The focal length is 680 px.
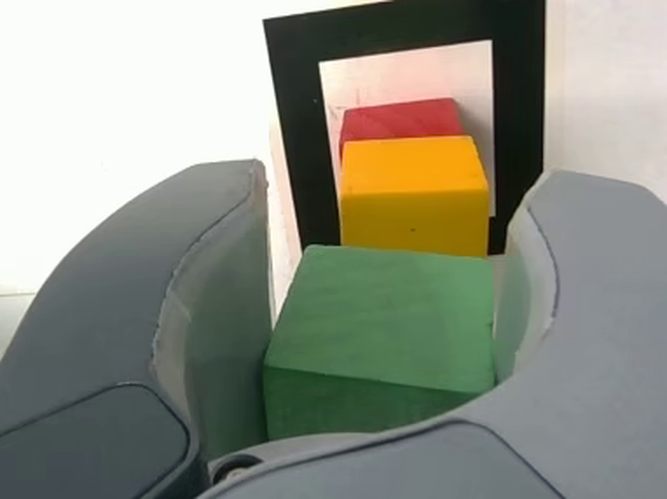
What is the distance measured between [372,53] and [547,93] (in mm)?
65

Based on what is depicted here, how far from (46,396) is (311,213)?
0.214 metres

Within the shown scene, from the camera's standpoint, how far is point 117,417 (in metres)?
0.070

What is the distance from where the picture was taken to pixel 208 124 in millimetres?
265

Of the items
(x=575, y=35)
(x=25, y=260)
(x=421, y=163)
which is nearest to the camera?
(x=421, y=163)

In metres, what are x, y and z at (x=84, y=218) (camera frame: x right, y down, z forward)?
(-0.109, -0.013, 0.290)

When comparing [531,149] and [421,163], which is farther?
[531,149]

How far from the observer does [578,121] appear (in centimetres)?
25.8

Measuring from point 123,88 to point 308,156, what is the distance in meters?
0.078

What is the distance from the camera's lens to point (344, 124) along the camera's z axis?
0.252 m

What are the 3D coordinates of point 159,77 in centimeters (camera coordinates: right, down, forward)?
(-6.7, -6.6, 25.6)

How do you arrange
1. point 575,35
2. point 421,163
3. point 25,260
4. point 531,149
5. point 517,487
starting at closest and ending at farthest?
1. point 517,487
2. point 421,163
3. point 575,35
4. point 531,149
5. point 25,260

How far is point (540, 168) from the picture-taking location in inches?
10.54

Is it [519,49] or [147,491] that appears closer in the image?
[147,491]

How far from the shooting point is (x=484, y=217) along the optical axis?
193mm

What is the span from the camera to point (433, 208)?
0.193 meters

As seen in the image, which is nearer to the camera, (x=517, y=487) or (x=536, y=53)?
(x=517, y=487)

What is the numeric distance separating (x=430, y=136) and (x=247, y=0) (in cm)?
8.2

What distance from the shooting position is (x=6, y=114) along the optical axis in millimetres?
266

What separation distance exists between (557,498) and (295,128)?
220mm

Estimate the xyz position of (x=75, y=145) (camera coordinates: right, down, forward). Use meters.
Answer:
(-0.107, -0.043, 0.272)

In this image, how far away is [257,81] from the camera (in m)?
0.255

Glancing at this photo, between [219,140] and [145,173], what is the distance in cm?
3.6
